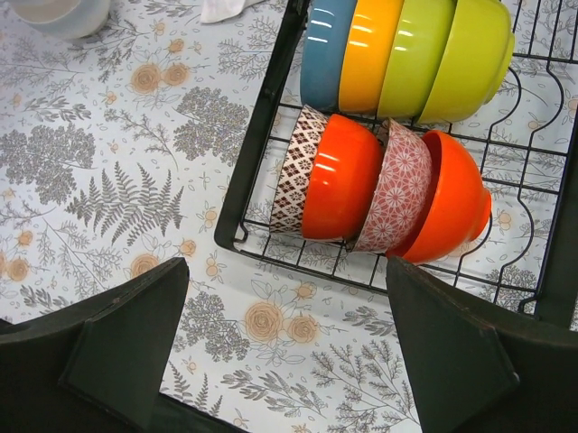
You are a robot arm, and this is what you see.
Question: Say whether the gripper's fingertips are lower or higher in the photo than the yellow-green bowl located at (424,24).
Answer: lower

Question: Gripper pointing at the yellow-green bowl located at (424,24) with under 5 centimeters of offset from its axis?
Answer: nope

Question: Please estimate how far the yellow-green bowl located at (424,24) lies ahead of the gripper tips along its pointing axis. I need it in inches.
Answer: 7.8 inches

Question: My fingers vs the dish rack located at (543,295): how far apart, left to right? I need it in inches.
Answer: right: 8.6 inches

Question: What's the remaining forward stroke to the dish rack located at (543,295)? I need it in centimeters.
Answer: 6.3 centimeters

